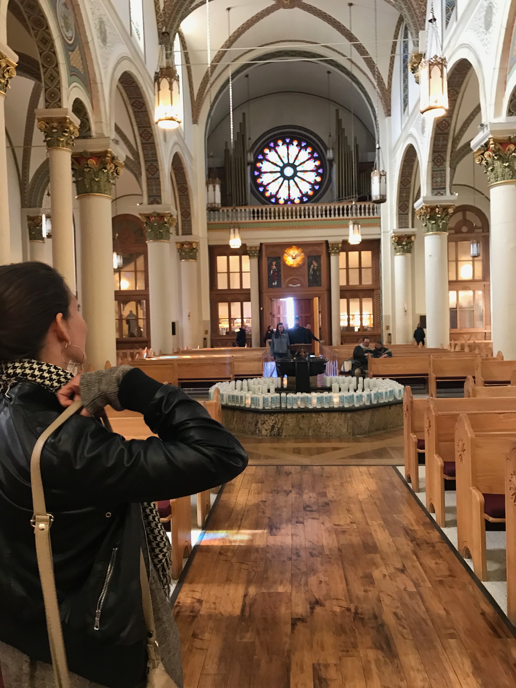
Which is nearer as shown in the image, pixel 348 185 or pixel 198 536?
pixel 198 536

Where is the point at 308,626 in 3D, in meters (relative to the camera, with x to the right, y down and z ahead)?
(0.26, 1.48, 2.98)

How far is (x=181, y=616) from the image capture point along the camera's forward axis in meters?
3.11

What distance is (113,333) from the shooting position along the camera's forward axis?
1025 centimetres

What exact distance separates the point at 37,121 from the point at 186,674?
793 cm

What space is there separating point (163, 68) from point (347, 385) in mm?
5450

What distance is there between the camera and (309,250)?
23.1 meters

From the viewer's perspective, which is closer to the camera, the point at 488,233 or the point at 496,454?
the point at 496,454

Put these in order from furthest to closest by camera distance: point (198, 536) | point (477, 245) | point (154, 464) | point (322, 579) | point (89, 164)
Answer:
1. point (477, 245)
2. point (89, 164)
3. point (198, 536)
4. point (322, 579)
5. point (154, 464)

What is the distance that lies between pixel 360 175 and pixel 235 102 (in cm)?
612

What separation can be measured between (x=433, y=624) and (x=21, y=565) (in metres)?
2.47

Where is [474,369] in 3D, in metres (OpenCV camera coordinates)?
(3.88, 0.46, 10.24)

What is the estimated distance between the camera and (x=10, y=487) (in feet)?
3.69

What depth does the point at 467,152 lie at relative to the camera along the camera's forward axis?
63.3 feet

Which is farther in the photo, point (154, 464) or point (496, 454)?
point (496, 454)

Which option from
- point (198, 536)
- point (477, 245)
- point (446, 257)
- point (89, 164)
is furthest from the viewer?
point (477, 245)

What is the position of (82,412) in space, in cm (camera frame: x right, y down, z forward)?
(-35, 14, 114)

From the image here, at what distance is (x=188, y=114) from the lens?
19.3m

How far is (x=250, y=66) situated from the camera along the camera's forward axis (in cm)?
2098

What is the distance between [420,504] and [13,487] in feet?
14.3

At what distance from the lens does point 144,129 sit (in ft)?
45.4

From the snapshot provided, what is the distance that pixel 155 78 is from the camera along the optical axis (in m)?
8.59

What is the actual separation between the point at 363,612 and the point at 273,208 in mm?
20786
